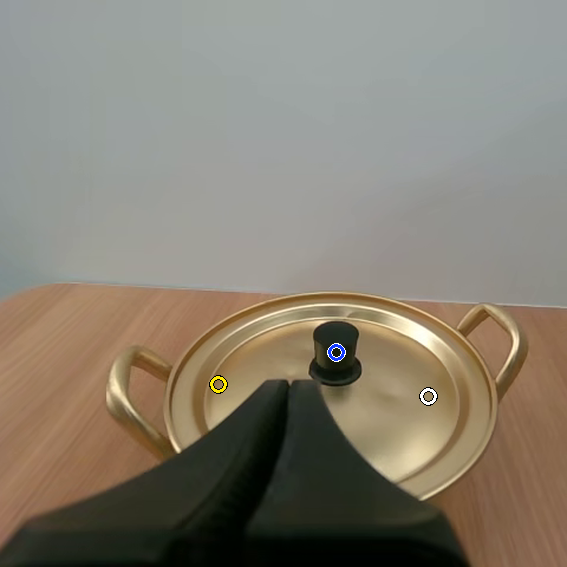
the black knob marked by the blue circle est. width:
2.0 centimetres
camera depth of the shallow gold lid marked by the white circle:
23.4 centimetres
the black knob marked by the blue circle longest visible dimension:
3.2 centimetres
